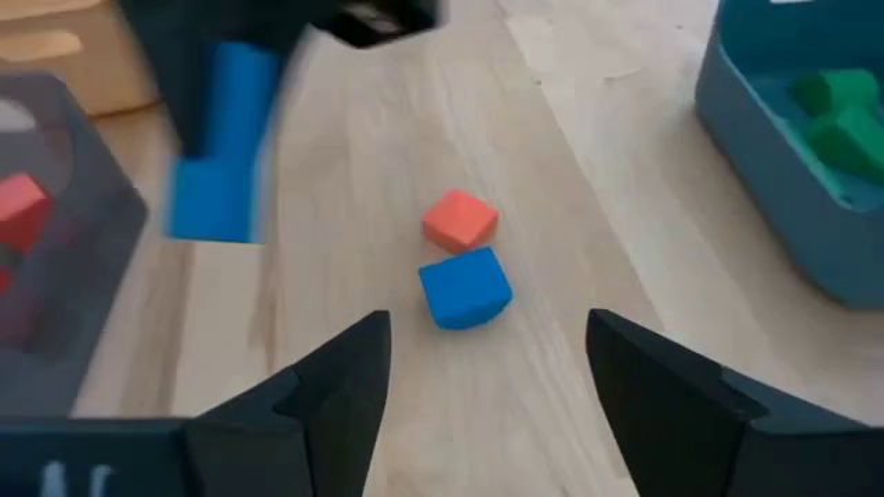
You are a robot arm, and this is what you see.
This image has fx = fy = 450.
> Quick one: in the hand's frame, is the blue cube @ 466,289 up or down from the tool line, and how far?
Down by 1.3 in.
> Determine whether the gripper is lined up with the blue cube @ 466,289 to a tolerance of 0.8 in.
Nope.
